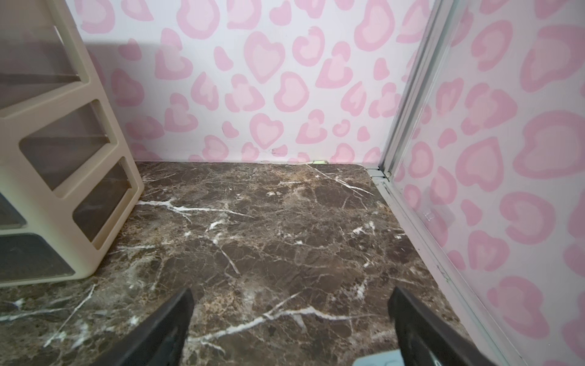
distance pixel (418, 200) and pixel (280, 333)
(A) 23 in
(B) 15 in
(B)
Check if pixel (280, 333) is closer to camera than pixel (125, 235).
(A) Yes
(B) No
(A)
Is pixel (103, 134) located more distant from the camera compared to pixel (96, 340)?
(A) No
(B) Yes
(B)
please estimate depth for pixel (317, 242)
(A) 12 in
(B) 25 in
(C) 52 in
(A)
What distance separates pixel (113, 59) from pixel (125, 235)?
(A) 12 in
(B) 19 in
(A)
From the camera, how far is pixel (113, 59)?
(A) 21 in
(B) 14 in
(B)
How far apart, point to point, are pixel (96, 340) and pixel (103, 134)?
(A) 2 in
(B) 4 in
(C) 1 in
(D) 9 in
(D)
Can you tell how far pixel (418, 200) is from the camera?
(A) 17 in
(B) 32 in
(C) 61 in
(A)
